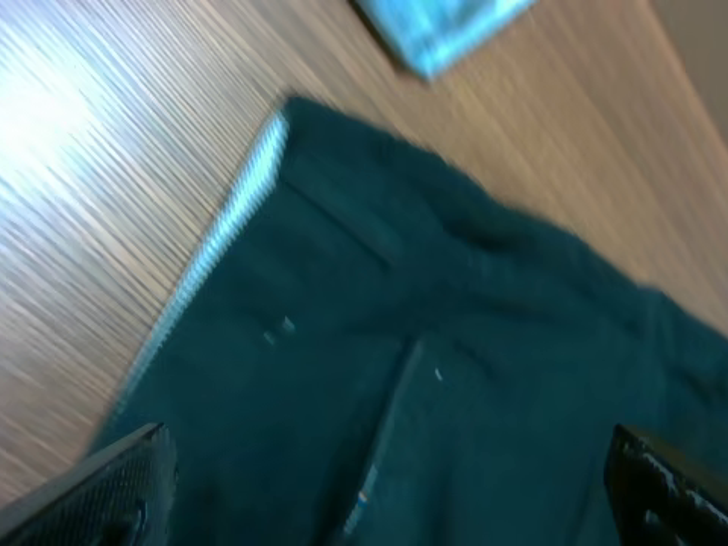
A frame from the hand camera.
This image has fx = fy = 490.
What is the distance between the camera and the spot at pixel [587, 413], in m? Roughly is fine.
0.28 m
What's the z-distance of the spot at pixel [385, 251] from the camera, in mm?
238 mm
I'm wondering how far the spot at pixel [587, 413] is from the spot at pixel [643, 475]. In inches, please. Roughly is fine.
9 in
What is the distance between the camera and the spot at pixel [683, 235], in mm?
344 mm
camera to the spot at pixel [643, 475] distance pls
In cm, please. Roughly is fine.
8 cm
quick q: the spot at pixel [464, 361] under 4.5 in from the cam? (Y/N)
N
